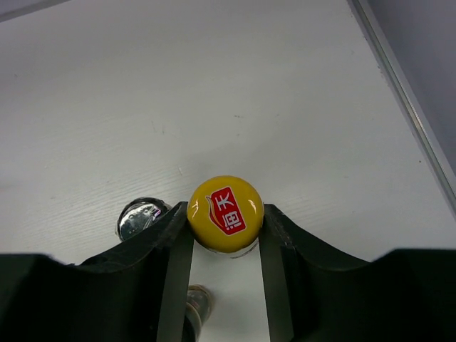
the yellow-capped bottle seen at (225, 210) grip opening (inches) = 1.2
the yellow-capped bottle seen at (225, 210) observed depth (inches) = 4.6
